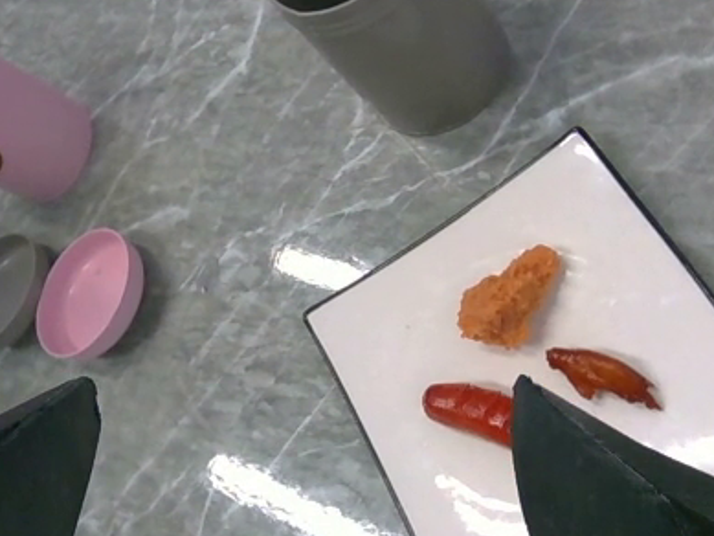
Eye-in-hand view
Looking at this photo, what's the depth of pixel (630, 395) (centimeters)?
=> That's 39.3 cm.
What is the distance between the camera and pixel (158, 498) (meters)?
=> 0.532 m from the camera.
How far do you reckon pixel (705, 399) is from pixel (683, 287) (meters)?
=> Straight line: 0.062 m.
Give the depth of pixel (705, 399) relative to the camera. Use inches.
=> 15.1 in or so.
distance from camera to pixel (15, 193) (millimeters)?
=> About 646 mm from the camera.
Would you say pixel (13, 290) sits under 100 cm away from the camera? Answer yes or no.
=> Yes.
